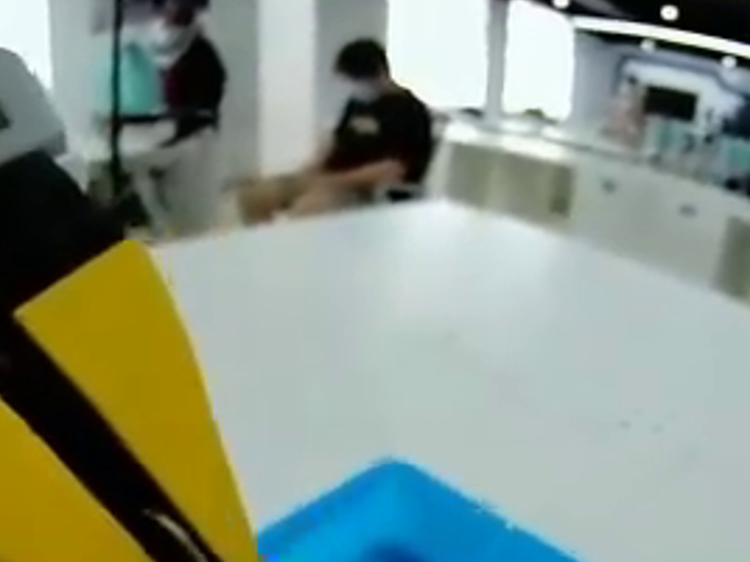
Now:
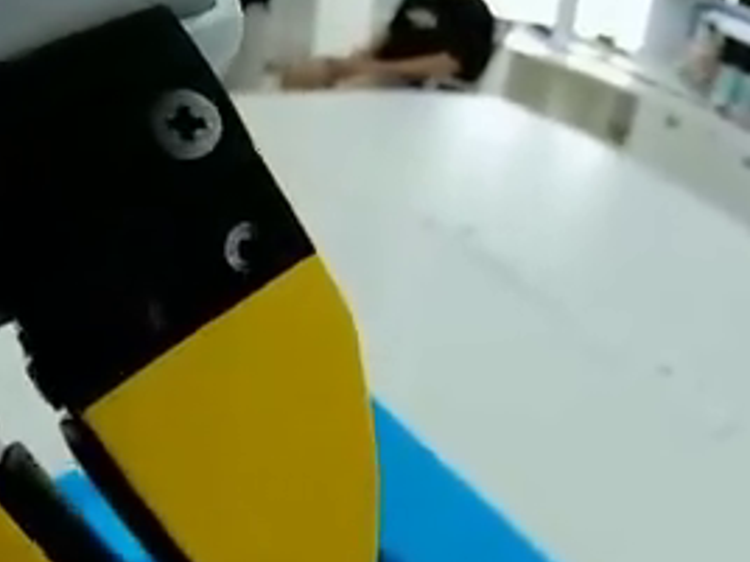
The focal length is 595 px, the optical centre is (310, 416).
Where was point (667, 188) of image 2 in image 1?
[611, 260]
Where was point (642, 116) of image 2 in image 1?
[580, 186]
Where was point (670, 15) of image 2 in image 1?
[592, 75]
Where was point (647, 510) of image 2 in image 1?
[630, 526]
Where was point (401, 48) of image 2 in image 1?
[348, 158]
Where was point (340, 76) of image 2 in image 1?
[294, 195]
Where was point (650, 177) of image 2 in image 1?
[598, 254]
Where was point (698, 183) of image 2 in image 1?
[641, 239]
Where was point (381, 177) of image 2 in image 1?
[371, 298]
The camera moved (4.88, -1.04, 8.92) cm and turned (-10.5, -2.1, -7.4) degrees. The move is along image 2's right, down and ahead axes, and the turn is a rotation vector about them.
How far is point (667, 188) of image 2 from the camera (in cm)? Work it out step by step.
In image 1: (611, 260)
Lens distortion: too large to triangulate
Estimated depth ≈ 71.9 cm
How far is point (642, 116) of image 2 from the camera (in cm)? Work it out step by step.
In image 1: (580, 186)
Lens distortion: too large to triangulate
Estimated depth ≈ 197.4 cm
